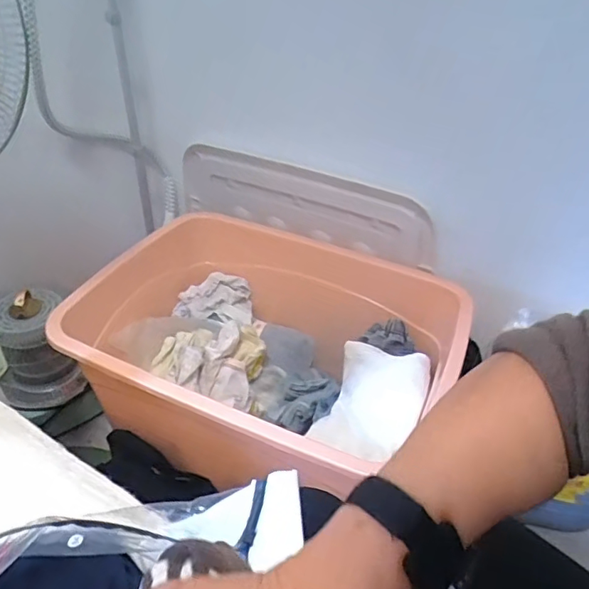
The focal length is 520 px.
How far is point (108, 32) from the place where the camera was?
3.956 feet

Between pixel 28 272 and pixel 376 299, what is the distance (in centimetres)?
94.2

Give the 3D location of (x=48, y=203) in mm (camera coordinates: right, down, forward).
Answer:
(-641, -239, 1349)

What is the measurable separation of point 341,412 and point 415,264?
1.471ft

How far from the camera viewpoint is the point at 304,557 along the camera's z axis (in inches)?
11.13

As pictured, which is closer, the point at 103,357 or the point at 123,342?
the point at 103,357

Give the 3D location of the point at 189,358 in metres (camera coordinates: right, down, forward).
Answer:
(-0.225, 0.137, 1.110)

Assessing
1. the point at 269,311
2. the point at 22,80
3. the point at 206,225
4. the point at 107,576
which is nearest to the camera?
the point at 107,576

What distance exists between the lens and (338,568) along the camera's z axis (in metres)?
0.271

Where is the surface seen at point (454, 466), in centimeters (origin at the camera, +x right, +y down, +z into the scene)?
(8.9, 9.6, 28.8)

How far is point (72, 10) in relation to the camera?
3.870 ft

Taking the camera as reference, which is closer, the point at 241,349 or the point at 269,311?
the point at 241,349

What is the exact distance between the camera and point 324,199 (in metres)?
1.284

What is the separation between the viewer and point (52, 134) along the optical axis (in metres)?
1.231

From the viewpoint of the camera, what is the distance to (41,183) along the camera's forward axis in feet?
4.303

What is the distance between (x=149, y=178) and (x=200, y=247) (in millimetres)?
356

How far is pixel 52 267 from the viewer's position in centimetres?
144.1

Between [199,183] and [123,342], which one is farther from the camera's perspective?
[199,183]

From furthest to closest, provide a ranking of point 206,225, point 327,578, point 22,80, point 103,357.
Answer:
point 206,225, point 103,357, point 22,80, point 327,578

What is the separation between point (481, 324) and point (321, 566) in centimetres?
103.6

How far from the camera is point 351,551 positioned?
27.6 centimetres

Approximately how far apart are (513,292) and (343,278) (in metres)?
0.375

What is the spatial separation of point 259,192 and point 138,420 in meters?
0.663
